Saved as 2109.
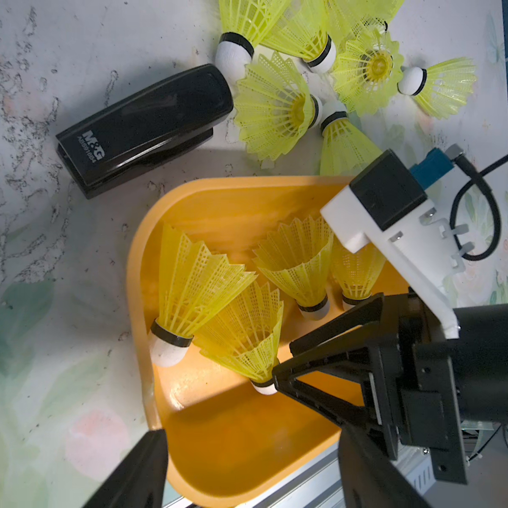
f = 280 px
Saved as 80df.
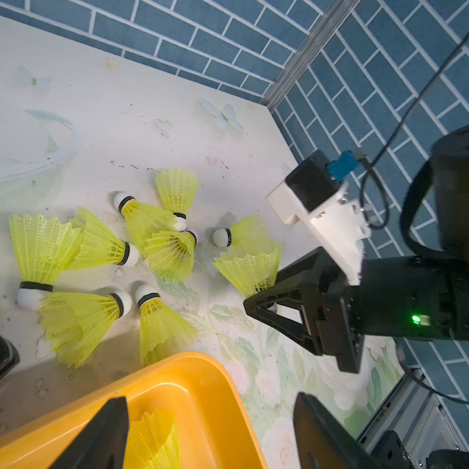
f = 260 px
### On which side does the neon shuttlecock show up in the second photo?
Left.

